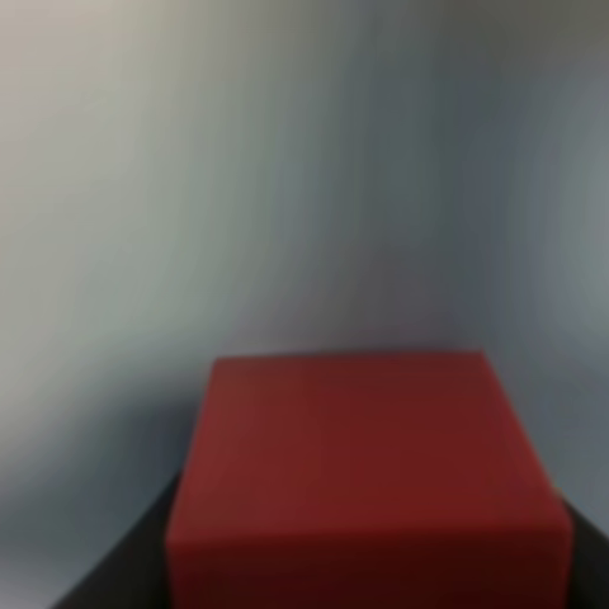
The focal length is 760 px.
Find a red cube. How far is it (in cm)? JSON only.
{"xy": [353, 481], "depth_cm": 9.8}
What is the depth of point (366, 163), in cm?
10.8
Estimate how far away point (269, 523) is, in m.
0.092
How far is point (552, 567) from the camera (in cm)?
9.2
